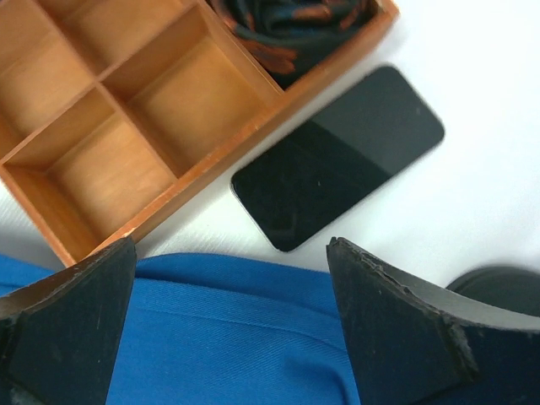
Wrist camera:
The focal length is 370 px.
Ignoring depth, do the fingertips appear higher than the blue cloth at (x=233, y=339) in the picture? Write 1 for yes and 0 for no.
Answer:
1
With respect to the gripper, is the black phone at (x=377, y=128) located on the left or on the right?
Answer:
right
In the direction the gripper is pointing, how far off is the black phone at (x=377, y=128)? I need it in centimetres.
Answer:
12
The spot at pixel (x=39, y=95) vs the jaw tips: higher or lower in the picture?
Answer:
higher
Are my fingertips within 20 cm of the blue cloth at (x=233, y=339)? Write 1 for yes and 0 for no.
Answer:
1
